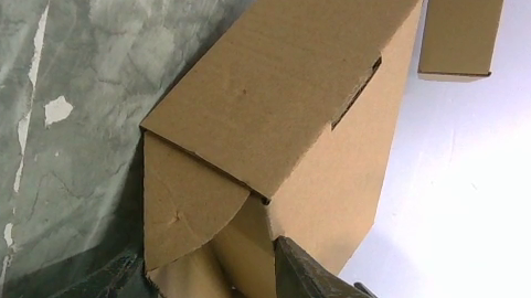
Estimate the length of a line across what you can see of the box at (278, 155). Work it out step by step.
Actual span ~ 13.0 cm
Opposite edges: (157, 287), (421, 0)
Apparent span = sqrt((421 - 157)**2 + (287 - 0)**2) = 390 px
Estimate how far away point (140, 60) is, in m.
0.127
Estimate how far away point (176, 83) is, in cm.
15.0
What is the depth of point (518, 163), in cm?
60.4
